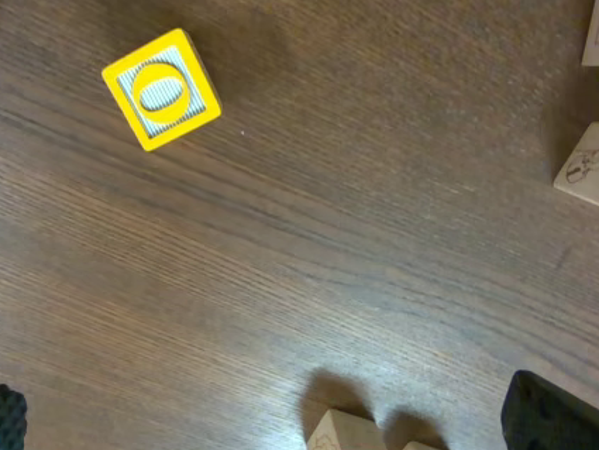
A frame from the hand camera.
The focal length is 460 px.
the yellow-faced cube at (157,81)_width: 3.0 cm
